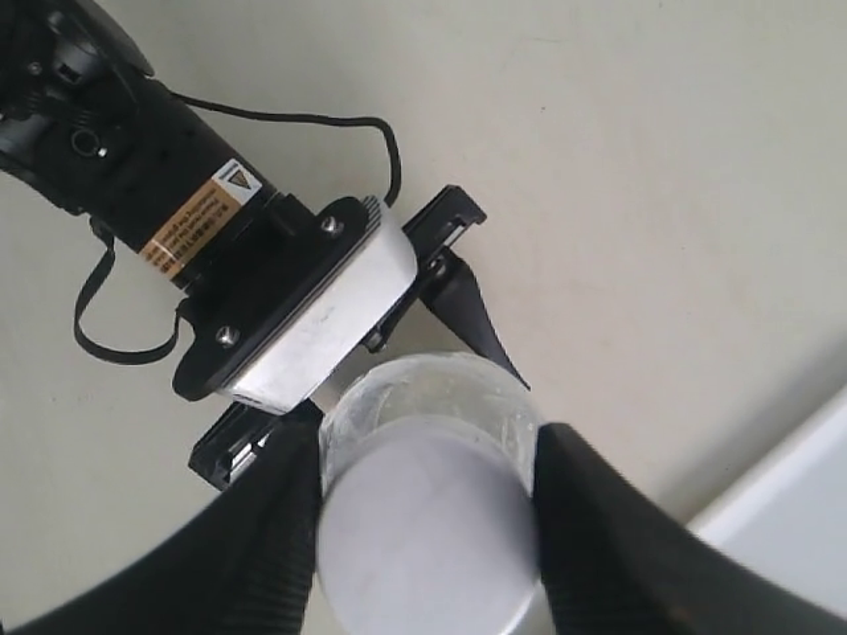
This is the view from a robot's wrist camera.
Does the label have to be shifted right or left in the frame to come in line with the gripper? -> right
Okay, so there's the label. Is the white bottle cap seen at [428, 539] farther from the camera than that, or closer? -> closer
In the displayed image, does the white bottle cap seen at [428, 539] lie down or up relative to the label? -> down
Going by the image alone, is the label on the right or the left of the white bottle cap seen at [428, 539]? -> left
